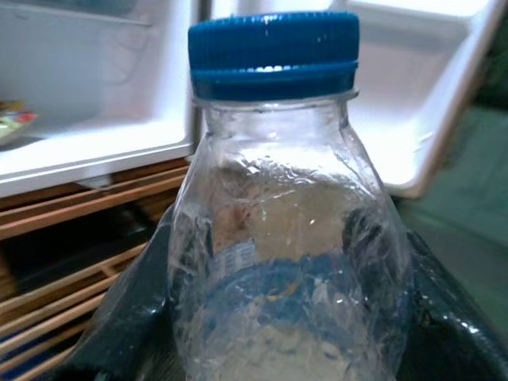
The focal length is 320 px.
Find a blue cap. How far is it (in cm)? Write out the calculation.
Position in the image: (272, 50)
Edges: (189, 62), (358, 51)
Apparent size = √((358 - 189)² + (62 - 51)²) = 169 px
Physical size ≈ 3.3 cm
Depth = focal length × physical size / apparent size = 320 × 3.3 / 169 = 6.2 cm
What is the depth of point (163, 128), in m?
0.618
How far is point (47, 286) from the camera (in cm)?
50.2
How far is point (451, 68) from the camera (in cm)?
43.0
